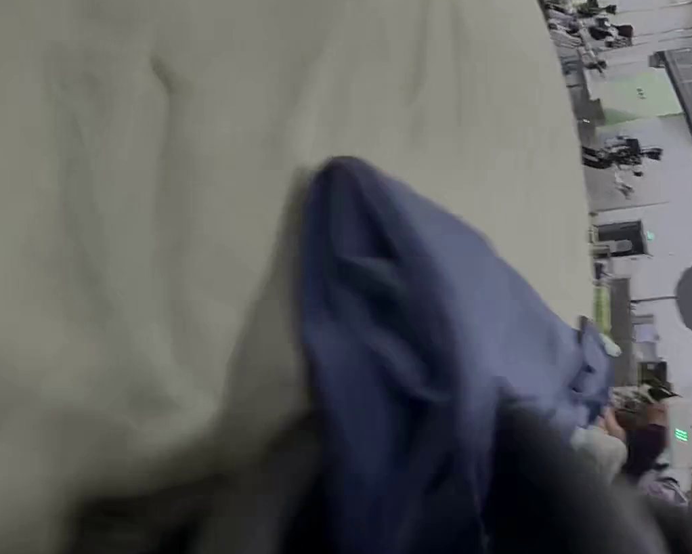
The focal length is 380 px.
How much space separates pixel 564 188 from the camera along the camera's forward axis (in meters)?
0.709

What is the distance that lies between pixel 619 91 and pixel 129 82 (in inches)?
254.21

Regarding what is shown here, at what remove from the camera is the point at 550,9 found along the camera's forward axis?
4.259m

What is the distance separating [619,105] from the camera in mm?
4201

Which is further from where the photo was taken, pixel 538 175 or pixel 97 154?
pixel 538 175

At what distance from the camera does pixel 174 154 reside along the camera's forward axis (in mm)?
88

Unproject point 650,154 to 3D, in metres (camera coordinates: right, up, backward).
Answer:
(3.649, 1.404, -3.444)

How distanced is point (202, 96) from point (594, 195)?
5.709 metres

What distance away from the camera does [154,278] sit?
0.085 metres

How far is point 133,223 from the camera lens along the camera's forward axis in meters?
0.080

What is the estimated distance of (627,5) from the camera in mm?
4305

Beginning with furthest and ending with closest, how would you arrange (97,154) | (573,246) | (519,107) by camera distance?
1. (573,246)
2. (519,107)
3. (97,154)

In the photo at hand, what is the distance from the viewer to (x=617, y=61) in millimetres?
5272

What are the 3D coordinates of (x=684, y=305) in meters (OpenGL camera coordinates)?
(3.379, -0.446, -2.860)

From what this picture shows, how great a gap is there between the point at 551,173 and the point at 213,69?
24.59 inches

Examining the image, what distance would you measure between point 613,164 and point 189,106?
516.6cm

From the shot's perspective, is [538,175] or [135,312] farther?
[538,175]

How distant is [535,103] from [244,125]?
0.594 m

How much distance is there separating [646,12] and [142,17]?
315.59 inches

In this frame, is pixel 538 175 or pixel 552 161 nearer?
pixel 538 175

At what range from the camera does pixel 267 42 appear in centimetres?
10.8

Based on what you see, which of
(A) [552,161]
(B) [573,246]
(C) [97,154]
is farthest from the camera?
(B) [573,246]

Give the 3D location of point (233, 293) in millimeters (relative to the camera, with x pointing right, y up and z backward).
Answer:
(-31, -5, -104)
